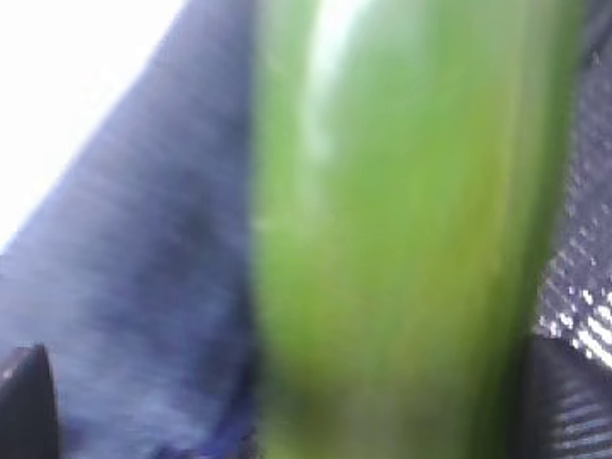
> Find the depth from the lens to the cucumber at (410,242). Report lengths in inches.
The camera is 4.1in from the cucumber at (410,242).
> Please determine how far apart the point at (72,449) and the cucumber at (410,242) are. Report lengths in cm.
roughly 8.0cm
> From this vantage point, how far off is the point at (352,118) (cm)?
The camera is 10.3cm from the point at (352,118).
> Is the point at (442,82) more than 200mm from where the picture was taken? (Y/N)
N.
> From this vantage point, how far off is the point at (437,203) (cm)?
Depth: 10.3cm.
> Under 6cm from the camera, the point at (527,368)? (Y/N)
N.
